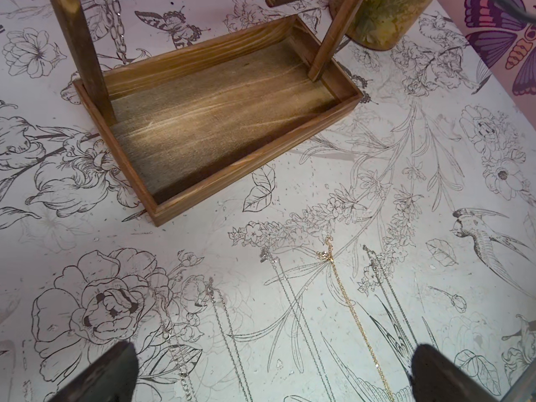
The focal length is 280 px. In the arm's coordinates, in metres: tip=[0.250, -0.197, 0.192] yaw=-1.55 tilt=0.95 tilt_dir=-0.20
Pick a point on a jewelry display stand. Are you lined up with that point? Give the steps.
Jewelry display stand: at (197, 112)
Where the gripper would land if lowered vertically: (216, 350)
Error right in the picture ≈ -0.043 m
Error up in the picture ≈ 0.238 m
Picture right, in the arm's axes = (cos(yaw), sin(yaw)) = (cos(-1.55), sin(-1.55)) = (0.021, -1.000)
Picture up, in the arm's axes = (-sin(yaw), cos(yaw)) = (1.000, 0.021)
Move = error right × picture right + error up × picture up = -0.043 × (0.021, -1.000) + 0.238 × (1.000, 0.021) = (0.237, 0.048) m
Goal = tip + move = (0.250, -0.197) + (0.237, 0.048) = (0.487, -0.149) m
Distance to move = √(0.237² + 0.048²) = 0.242 m
Lined up (within 0.02 m)? 0.242 ≥ 0.02, so no
